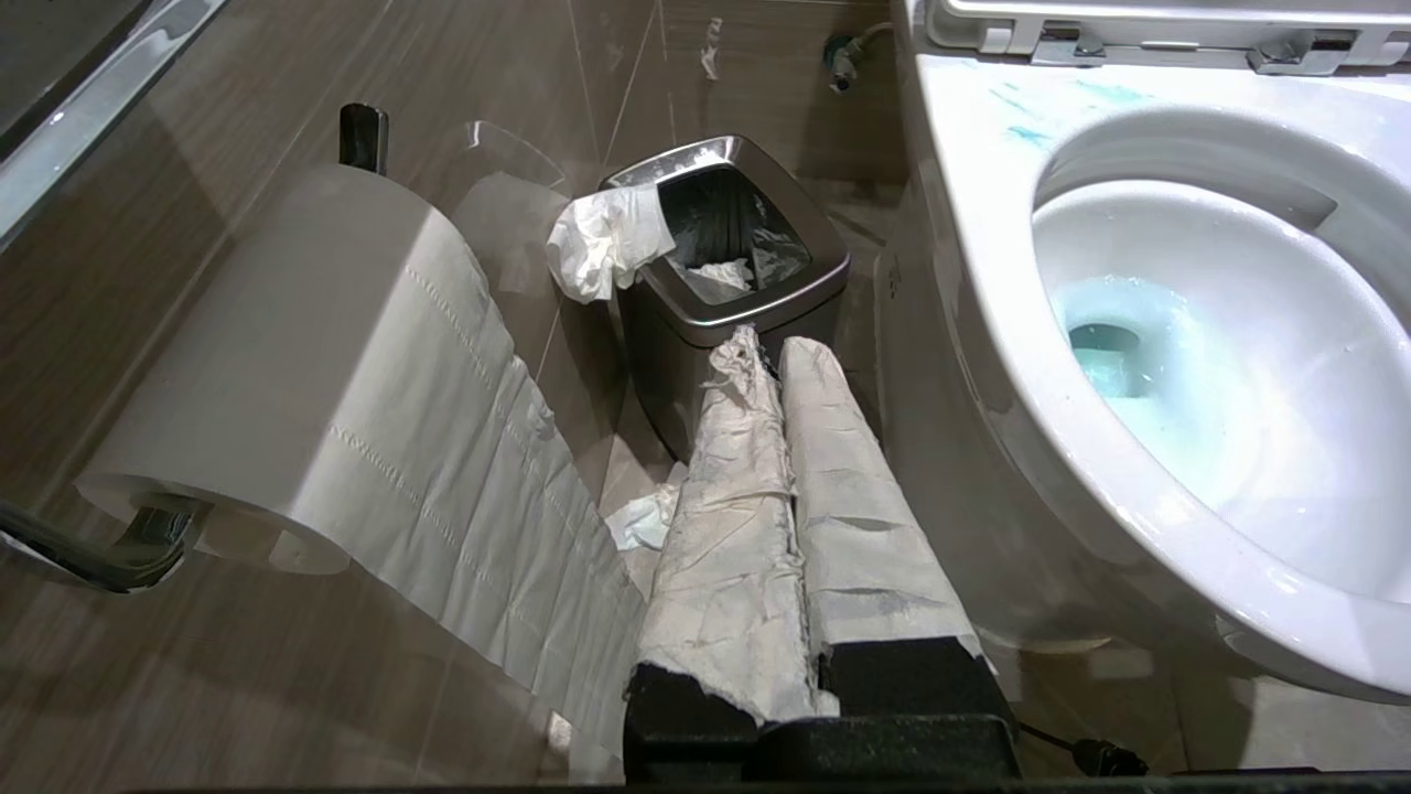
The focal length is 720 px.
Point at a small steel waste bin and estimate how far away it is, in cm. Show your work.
Location: (746, 222)
Edge pixels: (625, 337), (803, 191)
Span in the image = sqrt((803 - 625)^2 + (337 - 191)^2) = 230 px
Real span: about 21.4 cm
Depth = focal length * real span / span in the image = 720 * 21.4 / 230 = 67.0 cm
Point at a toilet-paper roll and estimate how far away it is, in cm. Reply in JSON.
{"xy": [335, 409], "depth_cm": 18.4}
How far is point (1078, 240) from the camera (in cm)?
60.4
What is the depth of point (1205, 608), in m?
0.34
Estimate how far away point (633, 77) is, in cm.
81.7
